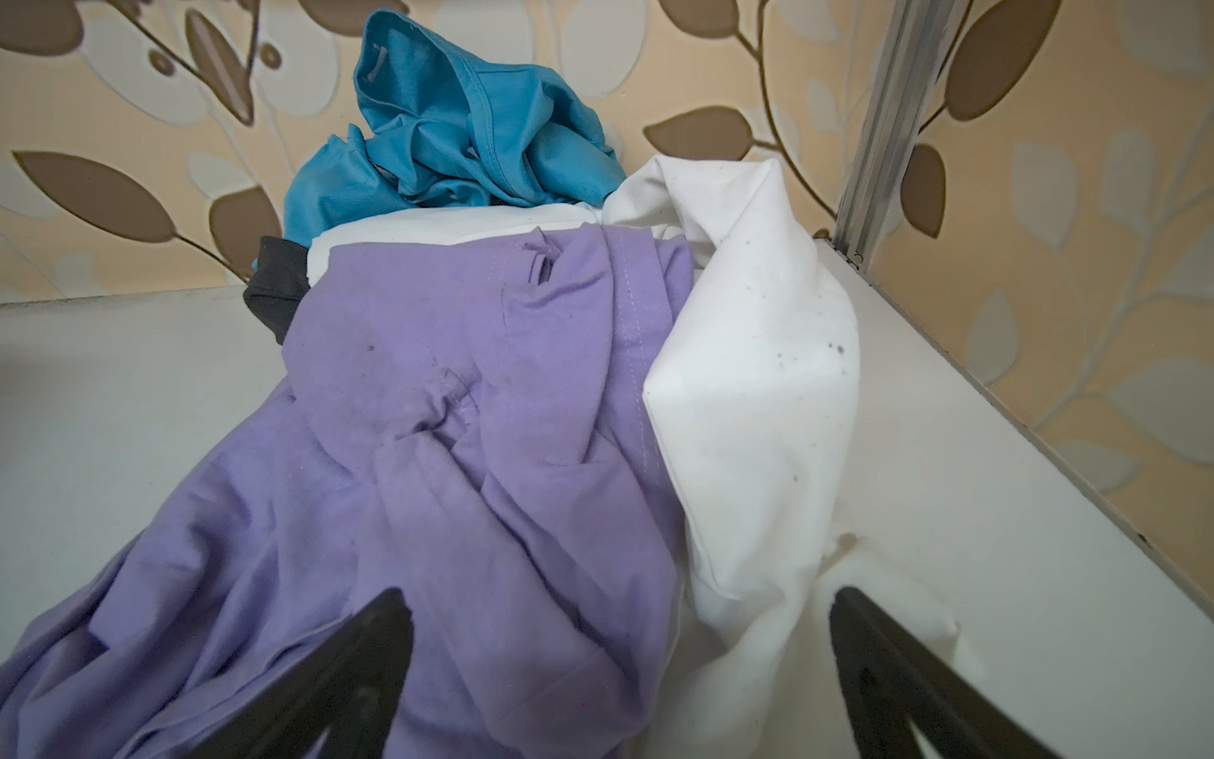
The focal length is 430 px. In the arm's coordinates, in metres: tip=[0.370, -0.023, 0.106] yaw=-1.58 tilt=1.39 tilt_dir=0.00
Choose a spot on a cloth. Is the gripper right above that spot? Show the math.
Cloth: pixel (275, 291)
Going straight down, the gripper lands at: (616, 687)
Gap right in the picture: about -0.211 m
Gap up in the picture: about 0.196 m
Picture right, in the arm's axes = (cos(yaw), sin(yaw)) = (cos(-1.58), sin(-1.58)) = (-0.009, -1.000)
Picture up, in the arm's axes = (-sin(yaw), cos(yaw)) = (1.000, -0.009)
Move = gap right * picture right + gap up * picture up = -0.211 * (-0.009, -1.000) + 0.196 * (1.000, -0.009) = (0.198, 0.209) m
Goal = tip + move = (0.370, -0.023) + (0.198, 0.209) = (0.568, 0.186) m
Distance to move = sqrt(0.198^2 + 0.209^2) = 0.288 m
Lined up (within 0.02 m)? 0.288 >= 0.02, so no
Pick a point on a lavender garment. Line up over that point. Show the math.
Lavender garment: pixel (444, 462)
Going straight down, the gripper lands at: (616, 687)
Gap right in the picture: about -0.062 m
Gap up in the picture: about 0.059 m
Picture right, in the arm's axes = (cos(yaw), sin(yaw)) = (cos(-1.58), sin(-1.58)) = (-0.009, -1.000)
Picture up, in the arm's axes = (-sin(yaw), cos(yaw)) = (1.000, -0.009)
Move = gap right * picture right + gap up * picture up = -0.062 * (-0.009, -1.000) + 0.059 * (1.000, -0.009) = (0.060, 0.061) m
Goal = tip + move = (0.370, -0.023) + (0.060, 0.061) = (0.430, 0.038) m
Distance to move = sqrt(0.060^2 + 0.061^2) = 0.086 m
Already lined up (within 0.02 m)? 0.086 >= 0.02, so no
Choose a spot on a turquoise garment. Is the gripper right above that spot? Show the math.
Turquoise garment: pixel (487, 133)
Going straight down, the gripper lands at: (616, 687)
Gap right in the picture: about -0.084 m
Gap up in the picture: about 0.275 m
Picture right, in the arm's axes = (cos(yaw), sin(yaw)) = (cos(-1.58), sin(-1.58)) = (-0.009, -1.000)
Picture up, in the arm's axes = (-sin(yaw), cos(yaw)) = (1.000, -0.009)
Move = gap right * picture right + gap up * picture up = -0.084 * (-0.009, -1.000) + 0.275 * (1.000, -0.009) = (0.276, 0.082) m
Goal = tip + move = (0.370, -0.023) + (0.276, 0.082) = (0.646, 0.059) m
Distance to move = sqrt(0.276^2 + 0.082^2) = 0.288 m
Lined up (within 0.02 m)? 0.288 >= 0.02, so no
